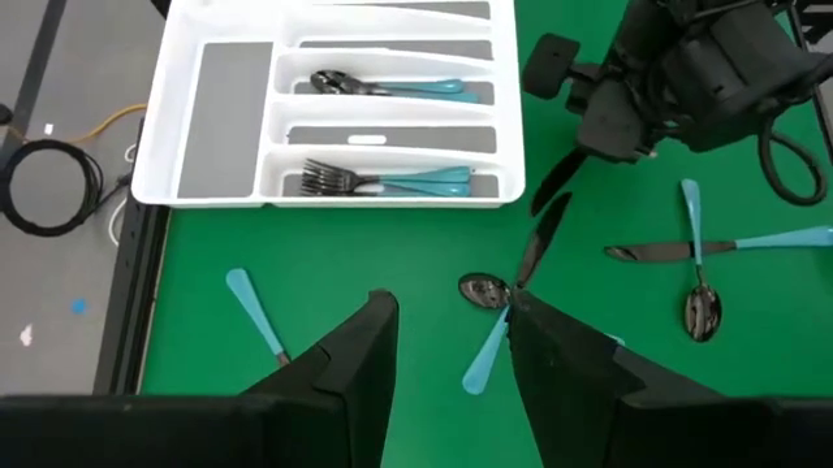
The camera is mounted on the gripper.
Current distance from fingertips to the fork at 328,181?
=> 0.36 metres
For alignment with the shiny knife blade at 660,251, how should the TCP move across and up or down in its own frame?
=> right: 0.24 metres and down: 0.10 metres
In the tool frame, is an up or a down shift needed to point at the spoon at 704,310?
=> down
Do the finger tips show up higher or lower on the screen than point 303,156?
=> lower
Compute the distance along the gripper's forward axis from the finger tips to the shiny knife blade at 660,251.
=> 0.30 metres
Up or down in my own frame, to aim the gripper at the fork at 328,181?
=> down
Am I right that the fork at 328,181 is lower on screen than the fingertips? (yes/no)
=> no
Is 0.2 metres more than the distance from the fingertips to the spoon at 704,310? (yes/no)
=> no
